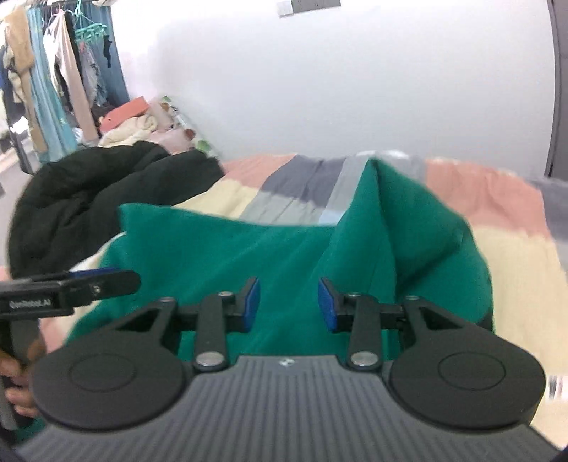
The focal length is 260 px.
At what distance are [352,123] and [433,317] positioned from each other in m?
1.479

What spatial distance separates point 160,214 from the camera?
0.321 m

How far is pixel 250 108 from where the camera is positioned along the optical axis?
1561 millimetres

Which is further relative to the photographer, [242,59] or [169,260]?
[242,59]

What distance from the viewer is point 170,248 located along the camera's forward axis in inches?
12.25

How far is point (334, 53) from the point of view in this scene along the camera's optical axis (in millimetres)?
1185

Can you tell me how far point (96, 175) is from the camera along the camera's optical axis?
59.8 centimetres

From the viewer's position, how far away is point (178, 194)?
544mm

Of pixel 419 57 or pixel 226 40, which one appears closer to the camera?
pixel 419 57

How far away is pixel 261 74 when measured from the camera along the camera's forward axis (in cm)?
139.9

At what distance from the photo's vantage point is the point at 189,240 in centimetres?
32.6

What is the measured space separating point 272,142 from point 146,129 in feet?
3.004

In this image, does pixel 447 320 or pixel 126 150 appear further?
pixel 126 150

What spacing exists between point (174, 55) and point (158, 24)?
12.54 inches

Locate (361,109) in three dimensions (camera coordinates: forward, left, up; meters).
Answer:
(1.330, -0.407, 0.622)

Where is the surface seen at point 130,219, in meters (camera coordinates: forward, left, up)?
(0.295, 0.201, 0.004)

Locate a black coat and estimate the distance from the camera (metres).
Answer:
[88,199], 0.560 metres

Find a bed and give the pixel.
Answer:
(514,255)

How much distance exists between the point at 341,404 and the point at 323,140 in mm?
1585
